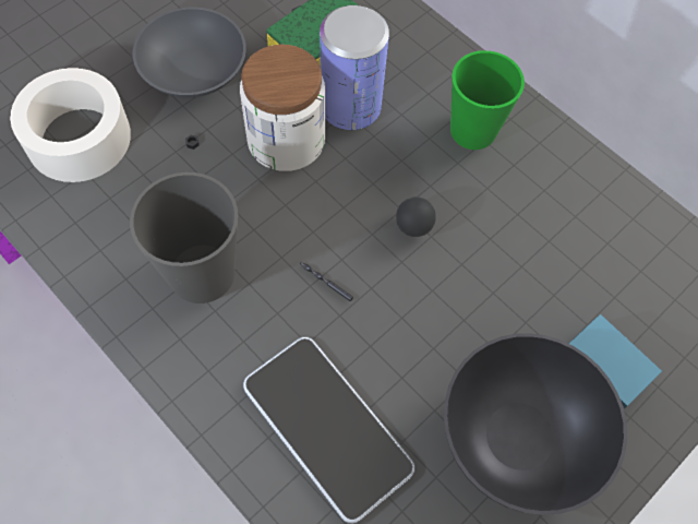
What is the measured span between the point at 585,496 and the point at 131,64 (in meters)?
0.640

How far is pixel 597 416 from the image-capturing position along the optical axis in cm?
68.5

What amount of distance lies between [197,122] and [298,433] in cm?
35.6

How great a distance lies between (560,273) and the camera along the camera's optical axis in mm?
779

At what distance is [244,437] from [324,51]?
366 mm

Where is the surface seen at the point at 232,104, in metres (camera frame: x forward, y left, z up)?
(0.857, 0.126, 0.171)

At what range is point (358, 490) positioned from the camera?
0.674 metres

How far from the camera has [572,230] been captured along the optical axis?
2.627 feet

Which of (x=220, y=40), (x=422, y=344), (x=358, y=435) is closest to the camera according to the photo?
(x=358, y=435)

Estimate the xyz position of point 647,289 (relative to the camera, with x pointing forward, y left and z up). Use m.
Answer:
(0.774, -0.292, -0.027)

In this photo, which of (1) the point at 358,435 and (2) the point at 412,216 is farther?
(2) the point at 412,216

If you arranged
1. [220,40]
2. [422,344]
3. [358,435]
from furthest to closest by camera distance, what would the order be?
[220,40], [422,344], [358,435]

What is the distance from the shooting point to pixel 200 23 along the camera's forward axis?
2.895ft

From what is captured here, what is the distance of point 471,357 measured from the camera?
675 mm

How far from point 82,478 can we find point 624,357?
109.4 cm

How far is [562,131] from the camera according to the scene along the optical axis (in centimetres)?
85.4

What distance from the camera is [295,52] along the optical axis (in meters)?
0.751

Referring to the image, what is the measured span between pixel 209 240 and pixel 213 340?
0.324ft

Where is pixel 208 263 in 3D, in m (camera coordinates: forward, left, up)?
(0.661, 0.117, -0.001)

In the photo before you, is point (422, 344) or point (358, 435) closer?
point (358, 435)

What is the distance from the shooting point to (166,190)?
695 millimetres

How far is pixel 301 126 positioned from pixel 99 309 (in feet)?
0.848
